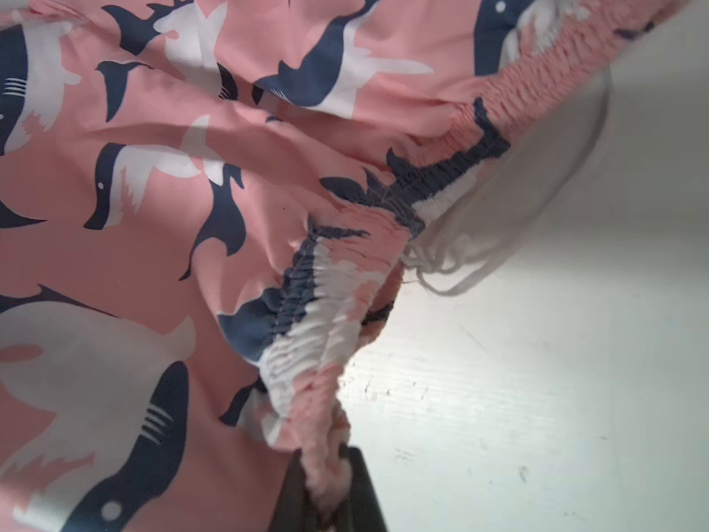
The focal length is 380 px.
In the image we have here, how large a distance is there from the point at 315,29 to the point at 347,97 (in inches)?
1.23

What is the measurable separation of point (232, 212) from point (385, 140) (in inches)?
2.84

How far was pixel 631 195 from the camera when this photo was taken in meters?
0.18

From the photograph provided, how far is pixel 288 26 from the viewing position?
0.16 metres

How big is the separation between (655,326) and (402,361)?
0.12 m

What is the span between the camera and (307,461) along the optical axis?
0.267 ft

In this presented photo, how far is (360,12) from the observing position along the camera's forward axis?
0.15m

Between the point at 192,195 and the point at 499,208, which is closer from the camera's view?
the point at 192,195

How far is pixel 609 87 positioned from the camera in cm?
18.1

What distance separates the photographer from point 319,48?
15.9 centimetres

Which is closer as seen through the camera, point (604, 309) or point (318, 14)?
point (318, 14)

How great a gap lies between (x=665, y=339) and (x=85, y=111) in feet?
1.04

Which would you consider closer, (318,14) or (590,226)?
(318,14)

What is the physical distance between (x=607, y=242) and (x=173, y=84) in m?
0.23

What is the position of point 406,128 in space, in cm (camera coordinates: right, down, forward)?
(2.1, -5.5, 16.1)

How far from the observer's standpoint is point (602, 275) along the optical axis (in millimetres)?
188

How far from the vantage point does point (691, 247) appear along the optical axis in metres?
0.18

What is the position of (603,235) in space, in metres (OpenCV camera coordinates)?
(0.115, -0.014, 0.186)

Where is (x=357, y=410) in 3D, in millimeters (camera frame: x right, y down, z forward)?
(1, 82, 234)

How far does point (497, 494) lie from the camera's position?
0.21 meters

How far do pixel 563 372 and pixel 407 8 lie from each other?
0.17 metres
